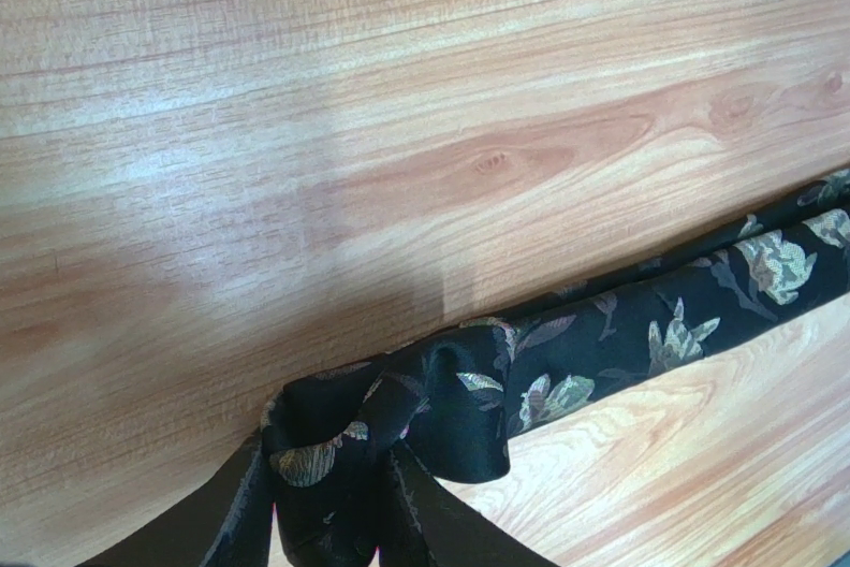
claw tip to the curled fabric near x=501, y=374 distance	0.042 m
